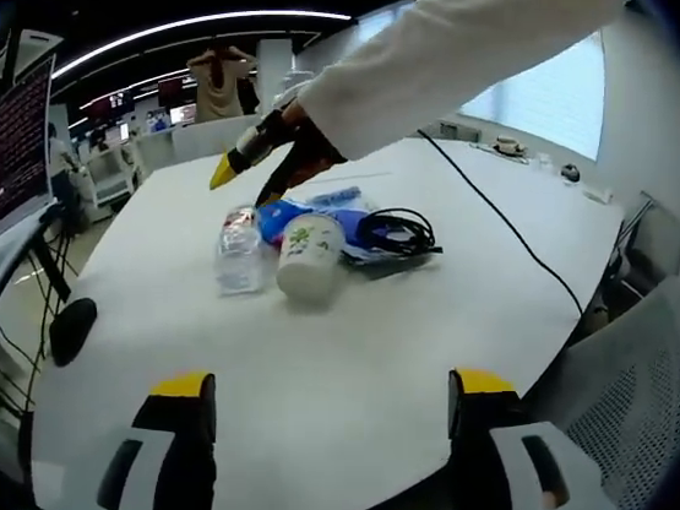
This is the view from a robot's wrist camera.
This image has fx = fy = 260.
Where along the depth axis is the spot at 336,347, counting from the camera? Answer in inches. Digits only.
8.8
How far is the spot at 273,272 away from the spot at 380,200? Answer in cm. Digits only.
28.7
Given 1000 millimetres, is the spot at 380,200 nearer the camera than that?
Yes
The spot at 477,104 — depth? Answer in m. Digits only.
2.182
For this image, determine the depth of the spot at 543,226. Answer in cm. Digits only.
46.0
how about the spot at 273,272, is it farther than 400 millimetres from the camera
No
